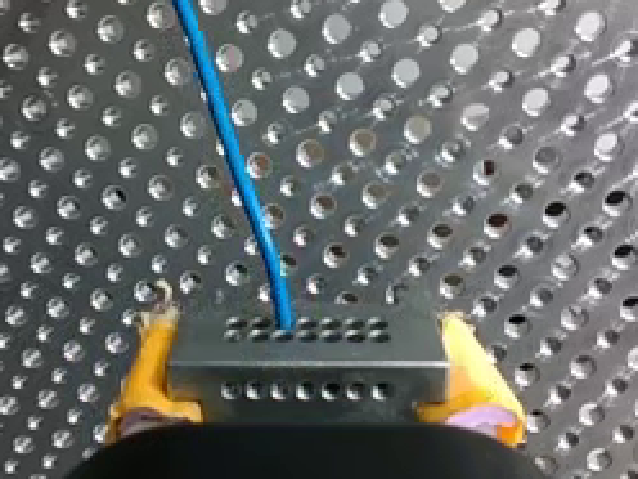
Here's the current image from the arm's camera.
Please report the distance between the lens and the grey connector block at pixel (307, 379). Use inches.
about 4.4 inches
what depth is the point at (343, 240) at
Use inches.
about 11.5 inches
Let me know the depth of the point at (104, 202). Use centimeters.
about 30.1 centimeters
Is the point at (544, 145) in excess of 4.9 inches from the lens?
yes
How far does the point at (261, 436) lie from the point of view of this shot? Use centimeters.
about 8.4 centimeters
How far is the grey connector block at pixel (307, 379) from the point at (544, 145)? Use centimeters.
about 18.3 centimeters
